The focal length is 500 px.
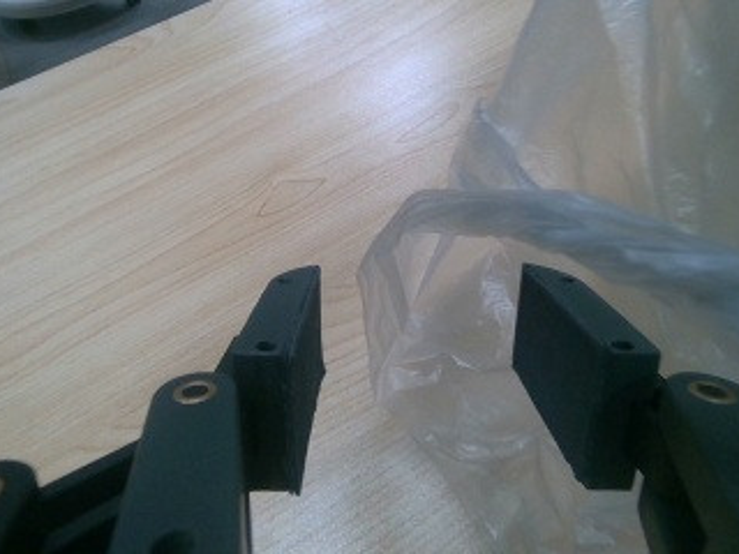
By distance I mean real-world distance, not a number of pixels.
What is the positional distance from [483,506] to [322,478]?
45mm

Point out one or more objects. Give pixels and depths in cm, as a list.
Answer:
- bag [433,312]: 16.6 cm

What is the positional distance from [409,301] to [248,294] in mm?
59

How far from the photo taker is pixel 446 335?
0.531 feet

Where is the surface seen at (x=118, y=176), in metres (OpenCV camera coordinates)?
(-0.114, -0.046, 0.228)

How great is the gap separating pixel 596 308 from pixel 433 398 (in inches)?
3.03

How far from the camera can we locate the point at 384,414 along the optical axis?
151mm

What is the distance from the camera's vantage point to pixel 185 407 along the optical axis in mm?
62

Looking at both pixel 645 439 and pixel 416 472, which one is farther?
pixel 416 472

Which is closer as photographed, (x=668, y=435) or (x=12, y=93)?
(x=668, y=435)

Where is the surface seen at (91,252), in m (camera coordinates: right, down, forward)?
(-0.113, -0.010, 0.203)

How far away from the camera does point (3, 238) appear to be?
213mm

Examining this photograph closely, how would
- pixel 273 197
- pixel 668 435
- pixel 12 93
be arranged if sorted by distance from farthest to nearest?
pixel 12 93, pixel 273 197, pixel 668 435

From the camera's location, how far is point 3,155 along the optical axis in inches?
9.71

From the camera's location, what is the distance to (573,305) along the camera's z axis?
0.278 ft

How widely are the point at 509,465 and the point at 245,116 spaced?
7.59 inches

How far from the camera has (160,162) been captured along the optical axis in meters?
0.230

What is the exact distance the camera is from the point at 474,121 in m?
0.214
